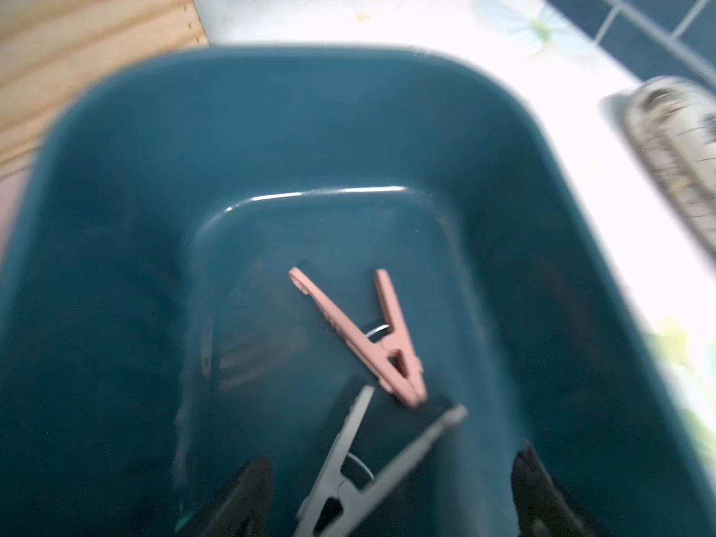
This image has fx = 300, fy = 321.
the teal bin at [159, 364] side-to-side offset from the gripper axis (metres; count right as positive) = -0.085
Euclidean distance to the pink clothespin from fingertips (metres) = 0.035
the teal bin offset above or below gripper aim (wrist camera) (metres; positive means up) = 0.014
forward distance from the jaw tips along the gripper's axis to the teal bin (metres) = 0.026
